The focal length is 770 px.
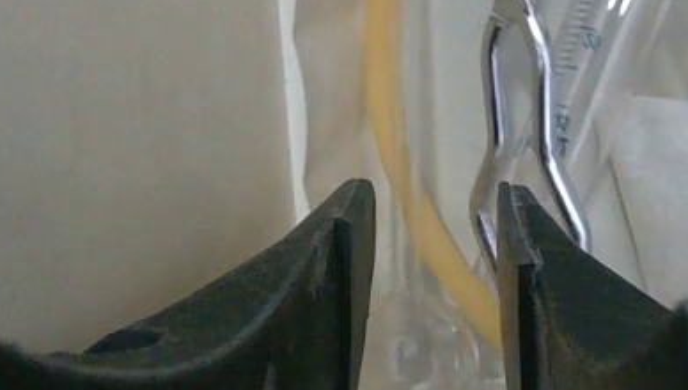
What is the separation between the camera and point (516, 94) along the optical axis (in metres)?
0.183

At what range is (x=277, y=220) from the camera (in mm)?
155

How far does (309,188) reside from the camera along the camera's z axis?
0.539 ft

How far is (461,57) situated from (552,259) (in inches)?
3.75

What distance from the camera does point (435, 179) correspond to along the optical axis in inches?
7.59

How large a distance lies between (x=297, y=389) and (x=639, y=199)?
0.115 m

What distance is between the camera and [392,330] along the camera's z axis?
19.2 cm

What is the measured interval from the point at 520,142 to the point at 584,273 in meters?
0.095

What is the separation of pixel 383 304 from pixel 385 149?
1.48 inches

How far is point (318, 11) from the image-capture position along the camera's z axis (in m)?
0.159

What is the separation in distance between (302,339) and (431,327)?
0.100m

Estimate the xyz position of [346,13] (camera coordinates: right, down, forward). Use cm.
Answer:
(0.1, -4.0, 17.0)

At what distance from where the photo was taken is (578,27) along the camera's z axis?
172 mm

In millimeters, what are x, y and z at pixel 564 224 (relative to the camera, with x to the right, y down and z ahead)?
(55, 7, 187)

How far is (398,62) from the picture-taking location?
0.183 meters

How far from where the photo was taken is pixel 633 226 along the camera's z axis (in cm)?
18.5

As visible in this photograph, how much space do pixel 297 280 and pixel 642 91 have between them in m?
0.115

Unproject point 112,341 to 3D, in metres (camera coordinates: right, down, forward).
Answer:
(-0.023, 0.014, 0.085)
